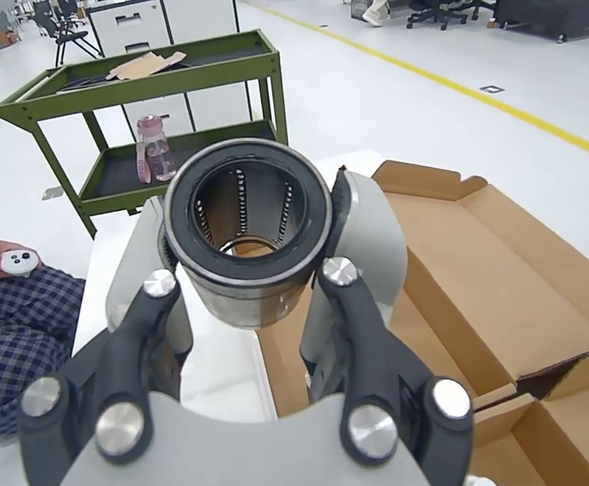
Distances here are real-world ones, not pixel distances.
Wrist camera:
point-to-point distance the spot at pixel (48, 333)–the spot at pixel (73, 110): 51.3 cm
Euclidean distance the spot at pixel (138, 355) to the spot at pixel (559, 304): 52.8 cm
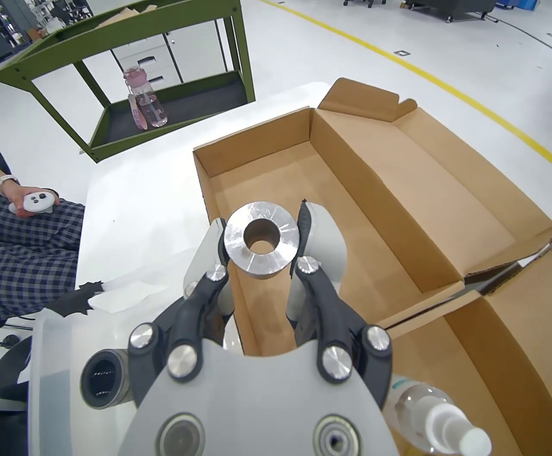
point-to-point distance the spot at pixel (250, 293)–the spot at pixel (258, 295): 1.1 cm
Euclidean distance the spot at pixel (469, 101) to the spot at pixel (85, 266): 217.8 cm
